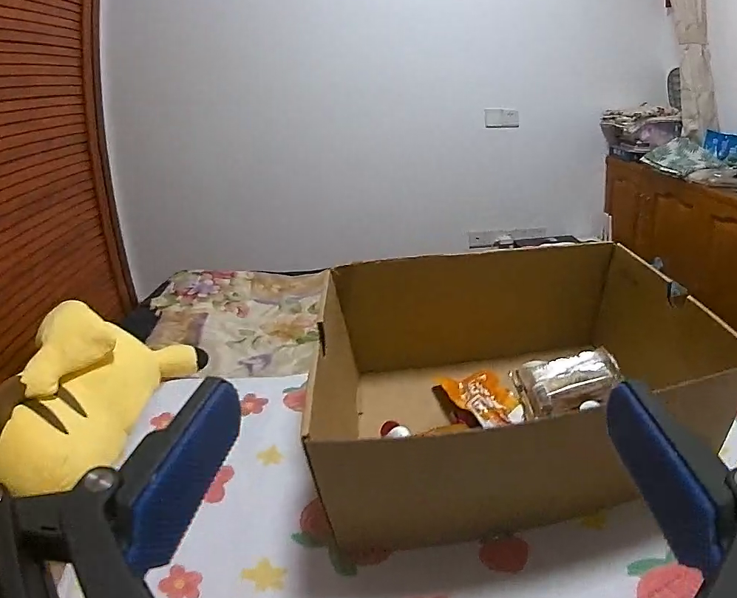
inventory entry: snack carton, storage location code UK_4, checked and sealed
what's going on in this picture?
an open cardboard box with a few packaged items in it sits on a flowery white cloth between two blue-padded gripper fingers, with a plush toy to the left and a wooden cabinet against the wall at the back right.

I need to know: is the cardboard box seen at (474, 472) over 0.2 metres from the camera?
yes

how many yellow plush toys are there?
there is one yellow plush toy.

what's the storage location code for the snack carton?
the storage location code is UK_4.

